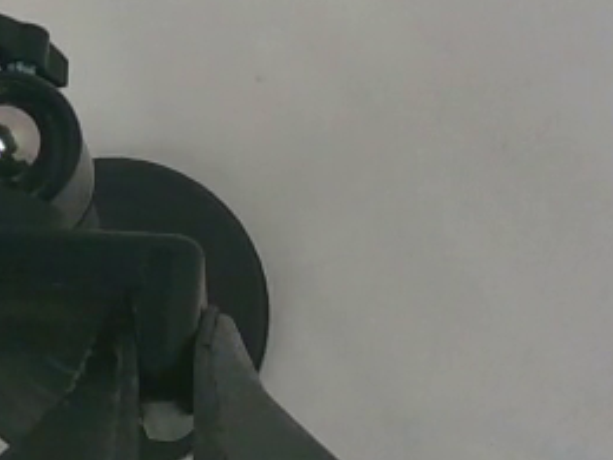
**Nearer to camera: pixel (20, 317), or pixel (203, 24)?**
pixel (20, 317)

**How far does the camera sit from pixel (201, 303), in m? Number only.**
0.144

**How far away from the viewer does pixel (277, 196) sit, in m? Number only.**
0.342

**At what distance from the camera does pixel (552, 241) appear, in m? Number only.**
0.340

**Depth estimate for pixel (425, 340), please. Report lengths in m. Number only.**
0.327

**Tell me how far into the scene pixel (343, 225) sits, measured from the camera. Report lengths in m. Number only.**
0.340

